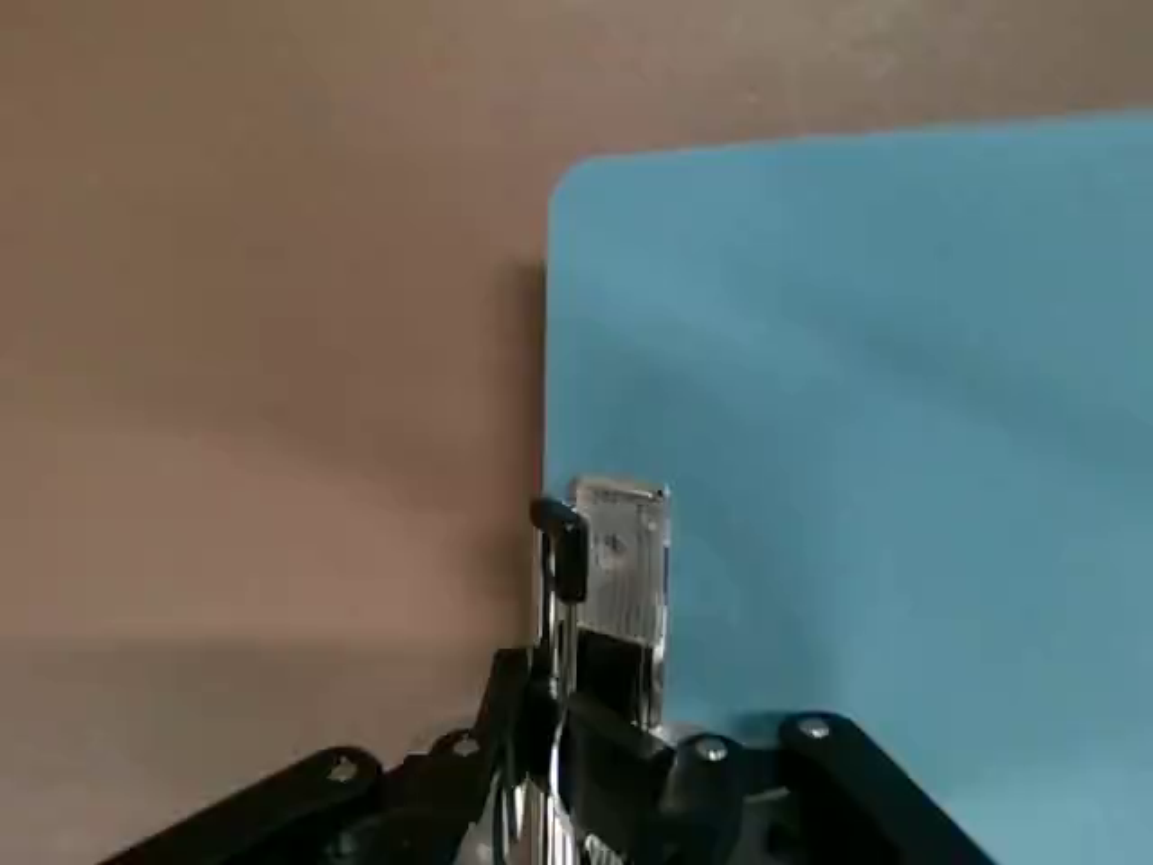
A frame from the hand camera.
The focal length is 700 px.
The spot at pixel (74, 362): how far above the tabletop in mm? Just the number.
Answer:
0
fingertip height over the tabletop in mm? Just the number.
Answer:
25
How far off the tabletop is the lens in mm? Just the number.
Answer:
171
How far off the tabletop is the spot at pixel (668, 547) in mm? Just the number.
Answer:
46
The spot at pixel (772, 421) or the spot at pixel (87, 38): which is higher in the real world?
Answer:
spot at pixel (772, 421)
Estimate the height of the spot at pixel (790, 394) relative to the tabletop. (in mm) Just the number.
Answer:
47
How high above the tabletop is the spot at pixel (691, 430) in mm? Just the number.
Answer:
43
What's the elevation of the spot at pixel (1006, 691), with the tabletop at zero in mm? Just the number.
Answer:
63
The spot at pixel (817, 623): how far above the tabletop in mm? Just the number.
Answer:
55
